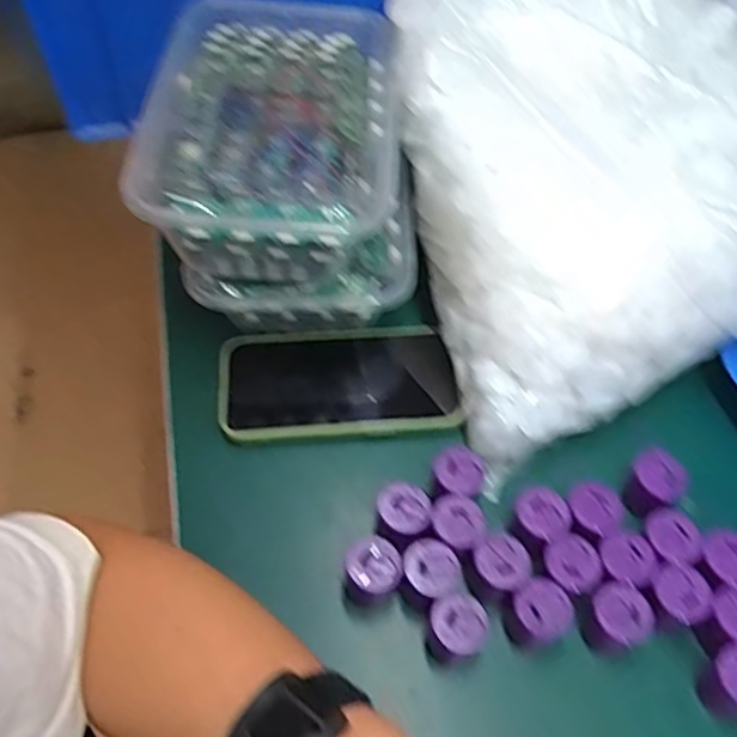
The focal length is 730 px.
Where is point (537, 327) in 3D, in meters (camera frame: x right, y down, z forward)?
(0.094, -0.023, 0.401)

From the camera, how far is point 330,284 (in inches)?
17.89

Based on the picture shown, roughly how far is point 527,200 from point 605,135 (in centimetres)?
6.2

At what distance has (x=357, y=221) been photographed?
388 mm

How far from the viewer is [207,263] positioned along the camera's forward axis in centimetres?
42.3

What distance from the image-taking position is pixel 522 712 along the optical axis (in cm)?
38.7

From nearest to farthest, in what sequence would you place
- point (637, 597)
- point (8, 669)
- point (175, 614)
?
point (8, 669) → point (175, 614) → point (637, 597)

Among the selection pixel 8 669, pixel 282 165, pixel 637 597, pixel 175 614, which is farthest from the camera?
pixel 282 165

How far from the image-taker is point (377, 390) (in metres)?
0.52

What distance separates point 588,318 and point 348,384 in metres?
0.18

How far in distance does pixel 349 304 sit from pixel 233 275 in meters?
0.07

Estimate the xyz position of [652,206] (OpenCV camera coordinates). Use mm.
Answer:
(168, -96, 428)

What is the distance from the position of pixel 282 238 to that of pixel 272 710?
0.756ft

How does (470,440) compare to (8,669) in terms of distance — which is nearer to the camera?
(8,669)

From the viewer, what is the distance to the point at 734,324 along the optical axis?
41.8 cm

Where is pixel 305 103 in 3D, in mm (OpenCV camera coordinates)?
(-38, -162, 443)

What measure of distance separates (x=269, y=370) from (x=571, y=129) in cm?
24.6

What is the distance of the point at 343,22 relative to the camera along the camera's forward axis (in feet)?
1.59

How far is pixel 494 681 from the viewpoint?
1.278 feet

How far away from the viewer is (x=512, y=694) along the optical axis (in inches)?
15.29

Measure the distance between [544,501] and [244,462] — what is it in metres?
0.18

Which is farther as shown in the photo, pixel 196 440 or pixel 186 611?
pixel 196 440

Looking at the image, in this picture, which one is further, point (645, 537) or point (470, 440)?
point (470, 440)
